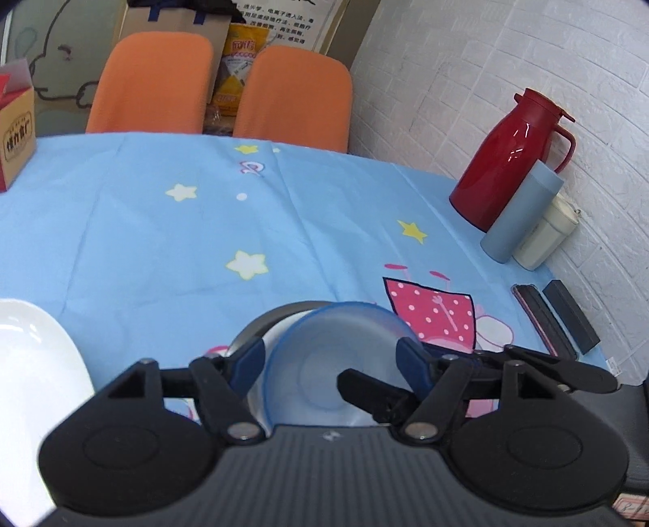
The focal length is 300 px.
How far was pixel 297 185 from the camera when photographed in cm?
40.2

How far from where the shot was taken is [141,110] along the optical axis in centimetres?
63.2

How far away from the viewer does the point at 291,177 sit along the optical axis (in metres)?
0.413

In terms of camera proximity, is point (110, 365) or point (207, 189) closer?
point (110, 365)

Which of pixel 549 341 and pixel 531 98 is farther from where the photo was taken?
pixel 531 98

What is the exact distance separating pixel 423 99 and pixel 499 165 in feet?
1.526

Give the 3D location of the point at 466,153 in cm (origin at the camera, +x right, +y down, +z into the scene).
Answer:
(33.2, -29.2, 67.5)

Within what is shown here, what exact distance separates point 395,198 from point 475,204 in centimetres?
17.1

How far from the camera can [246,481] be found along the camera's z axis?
0.043m

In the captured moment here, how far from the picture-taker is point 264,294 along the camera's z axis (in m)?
0.254

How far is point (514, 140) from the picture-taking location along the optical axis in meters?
0.441

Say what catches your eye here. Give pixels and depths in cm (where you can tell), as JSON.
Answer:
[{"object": "light blue cloth tablecloth", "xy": [162, 243], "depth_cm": 25.1}, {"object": "see-through blue plastic bowl", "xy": [336, 356]}]

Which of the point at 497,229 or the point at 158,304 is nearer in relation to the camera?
the point at 158,304

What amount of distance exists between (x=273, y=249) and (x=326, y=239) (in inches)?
2.61

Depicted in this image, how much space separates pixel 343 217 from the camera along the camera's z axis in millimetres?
382

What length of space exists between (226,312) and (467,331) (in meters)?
0.250

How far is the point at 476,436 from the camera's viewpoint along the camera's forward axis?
5.4cm

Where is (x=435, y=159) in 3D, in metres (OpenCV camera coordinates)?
(0.279, -0.305, 0.774)
